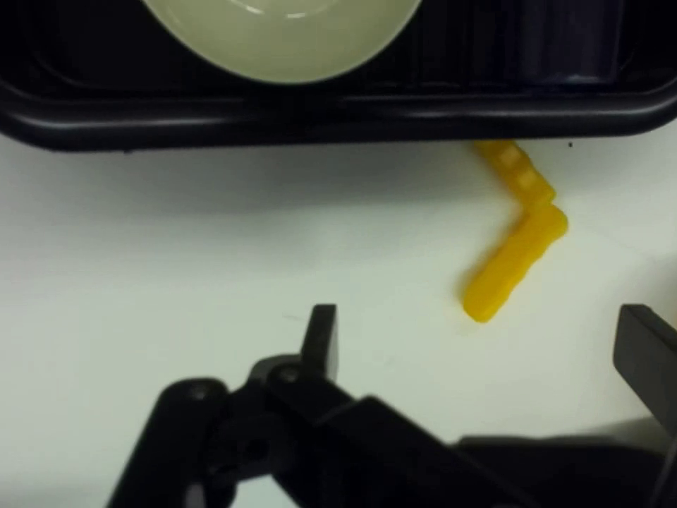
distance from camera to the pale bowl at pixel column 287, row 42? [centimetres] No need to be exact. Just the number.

15

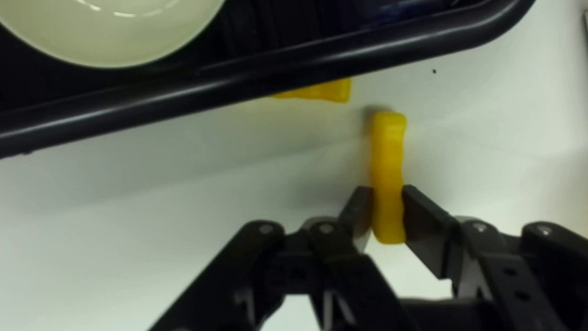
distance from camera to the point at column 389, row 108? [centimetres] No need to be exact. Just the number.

16

